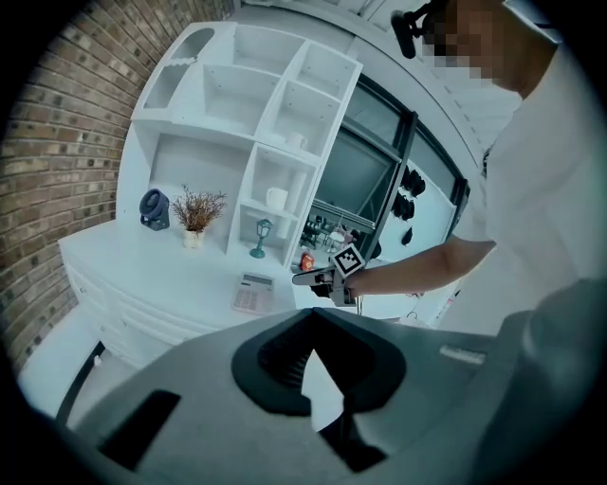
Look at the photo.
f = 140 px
Between the surface at <381, 153> and the surface at <199, 171>, the one that lies farther from the camera is the surface at <381, 153>.
The distance from the camera to the surface at <422, 157> is 145 cm.
The distance between the lens and the surface at <336, 239> is 151 cm.
Along the camera's viewing axis, the surface at <254, 116> is 63 cm out.
